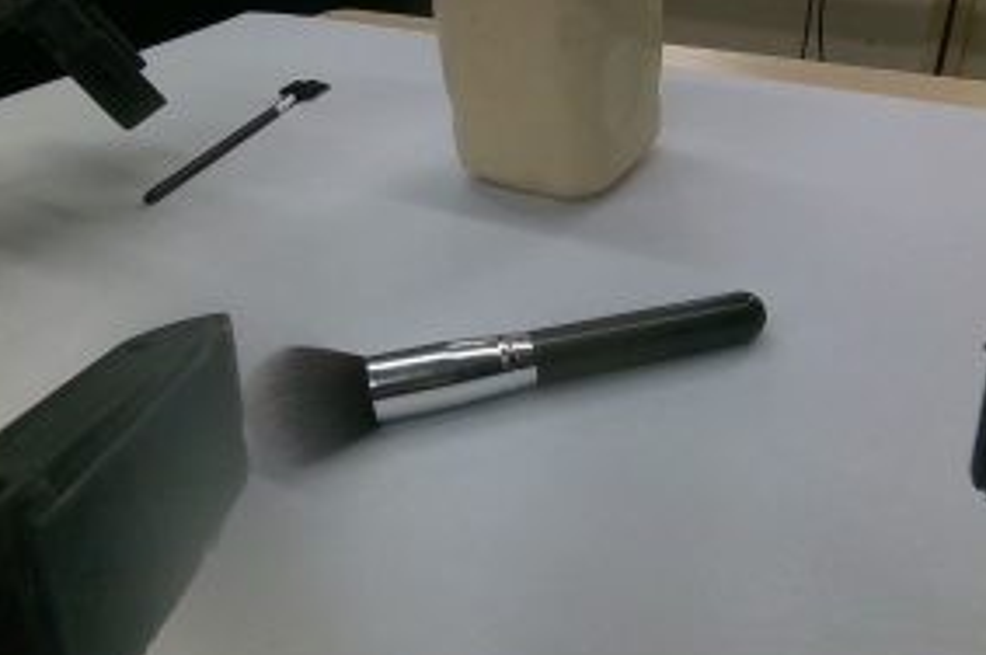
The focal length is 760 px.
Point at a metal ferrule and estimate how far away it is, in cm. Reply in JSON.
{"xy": [430, 378], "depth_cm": 22.9}
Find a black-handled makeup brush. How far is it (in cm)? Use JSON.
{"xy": [325, 395], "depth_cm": 22.1}
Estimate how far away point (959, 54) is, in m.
1.363
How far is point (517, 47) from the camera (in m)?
0.302
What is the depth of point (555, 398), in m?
0.238
